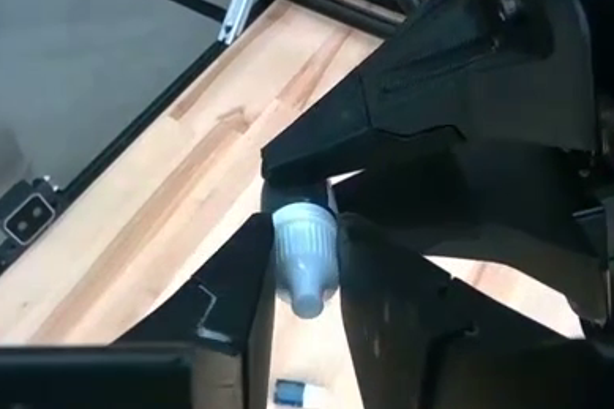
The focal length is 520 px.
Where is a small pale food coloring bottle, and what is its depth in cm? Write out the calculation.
Position in the image: (302, 256)
Edges: (303, 202), (308, 317)
Span in the image = √((308 - 303)² + (317 - 202)²) = 115 px
Real span ≈ 2.5 cm
Depth = focal length · real span / span in the image = 520 · 2.5 / 115 = 11.3 cm
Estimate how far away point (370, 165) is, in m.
0.118
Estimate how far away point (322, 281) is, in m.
0.102
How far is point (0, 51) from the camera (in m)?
1.905
